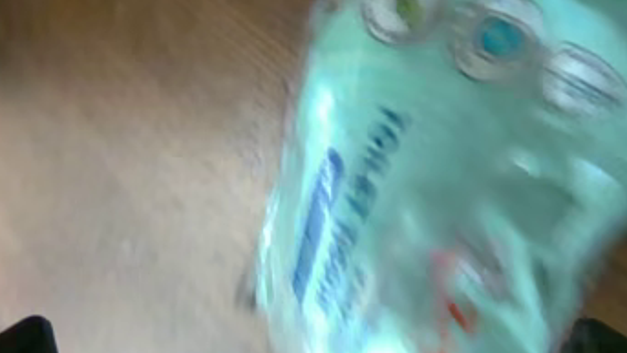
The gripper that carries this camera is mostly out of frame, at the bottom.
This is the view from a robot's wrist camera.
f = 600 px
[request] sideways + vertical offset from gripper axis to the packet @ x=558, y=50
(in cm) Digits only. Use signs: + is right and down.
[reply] 3.5, -4.7
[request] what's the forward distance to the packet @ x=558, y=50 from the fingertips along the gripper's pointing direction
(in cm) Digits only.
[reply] 0.8
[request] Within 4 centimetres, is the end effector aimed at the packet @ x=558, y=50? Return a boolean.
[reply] False
